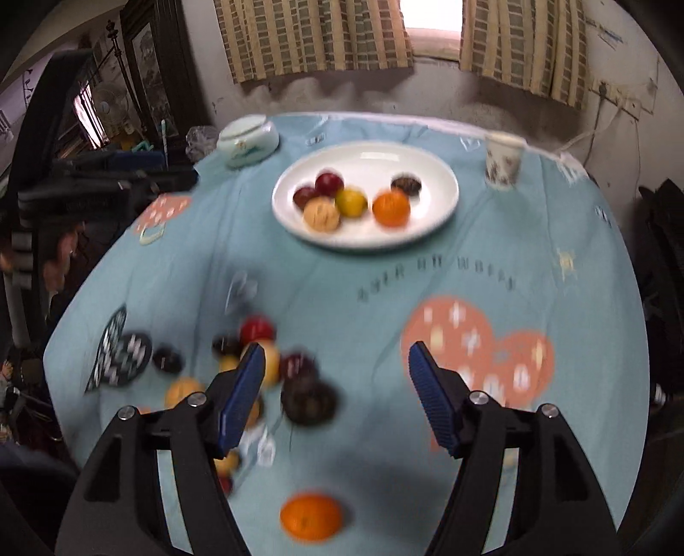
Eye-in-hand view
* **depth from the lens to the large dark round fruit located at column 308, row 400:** 18.7 cm
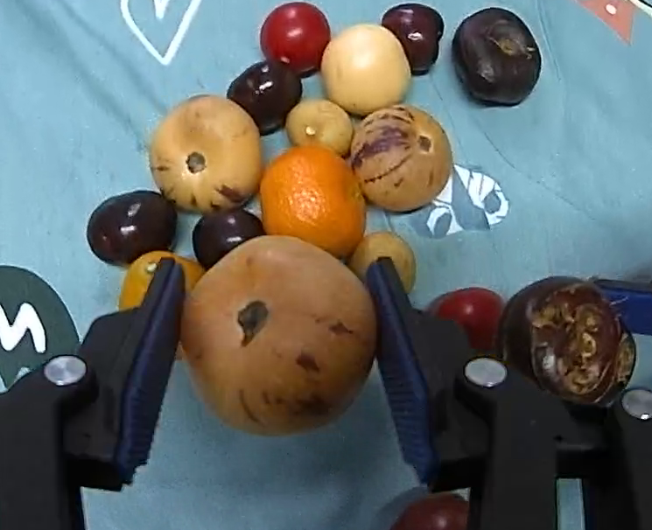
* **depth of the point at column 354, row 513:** 19.6 cm
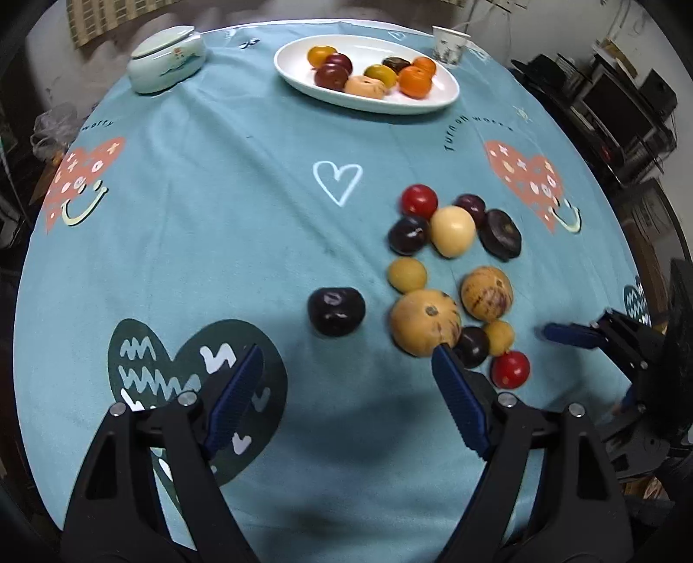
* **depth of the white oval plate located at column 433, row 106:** 24.0 cm
